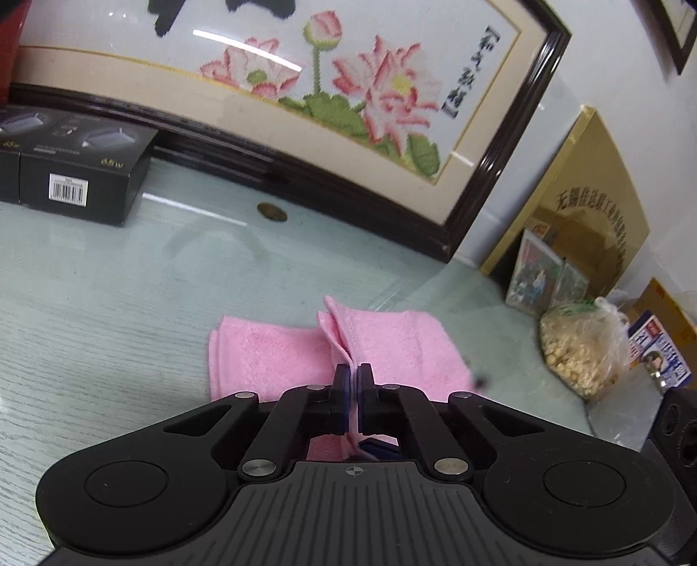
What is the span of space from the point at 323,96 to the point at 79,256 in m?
0.286

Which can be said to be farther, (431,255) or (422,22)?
(431,255)

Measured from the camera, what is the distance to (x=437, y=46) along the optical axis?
0.305 meters

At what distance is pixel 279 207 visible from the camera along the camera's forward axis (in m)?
0.347

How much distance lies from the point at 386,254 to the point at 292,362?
0.254m

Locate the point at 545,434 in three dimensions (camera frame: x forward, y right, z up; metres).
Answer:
(0.067, 0.048, -0.035)

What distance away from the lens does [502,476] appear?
0.054 m

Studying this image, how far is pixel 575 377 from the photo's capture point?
0.430 metres

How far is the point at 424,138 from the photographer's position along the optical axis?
1.223 feet

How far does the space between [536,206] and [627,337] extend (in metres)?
0.323

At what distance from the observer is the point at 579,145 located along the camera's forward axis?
446 mm

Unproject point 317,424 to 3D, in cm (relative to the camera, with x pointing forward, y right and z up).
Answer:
(9.6, -1.2, -4.0)

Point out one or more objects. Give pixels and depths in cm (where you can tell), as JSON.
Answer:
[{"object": "gold plaque", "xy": [579, 209], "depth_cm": 54.1}, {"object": "pink towel", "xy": [270, 353], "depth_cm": 18.3}, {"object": "glass-topped table", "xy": [109, 304]}]

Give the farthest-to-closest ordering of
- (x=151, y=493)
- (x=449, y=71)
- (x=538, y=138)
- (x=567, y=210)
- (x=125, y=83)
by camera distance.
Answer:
(x=567, y=210) > (x=538, y=138) > (x=449, y=71) > (x=125, y=83) > (x=151, y=493)

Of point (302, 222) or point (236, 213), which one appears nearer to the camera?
point (236, 213)

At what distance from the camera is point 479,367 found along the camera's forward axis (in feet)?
1.115

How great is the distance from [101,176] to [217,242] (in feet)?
0.377

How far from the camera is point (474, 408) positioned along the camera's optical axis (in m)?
0.087
